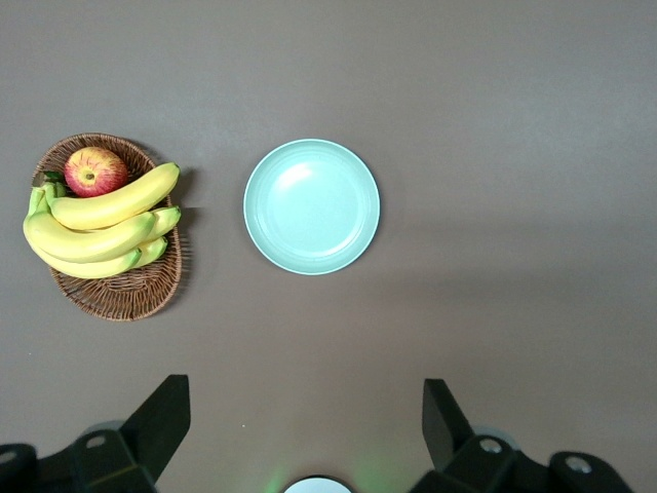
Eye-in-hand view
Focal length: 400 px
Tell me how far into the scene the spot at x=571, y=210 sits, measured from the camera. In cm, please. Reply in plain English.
Around 60 centimetres.
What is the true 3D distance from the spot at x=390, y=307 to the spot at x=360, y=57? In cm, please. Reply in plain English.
That's roughly 38 centimetres.
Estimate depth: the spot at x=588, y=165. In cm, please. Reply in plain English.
59 centimetres from the camera.
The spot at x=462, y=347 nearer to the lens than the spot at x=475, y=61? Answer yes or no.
no
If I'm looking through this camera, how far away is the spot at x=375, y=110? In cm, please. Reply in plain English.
Around 58 centimetres.
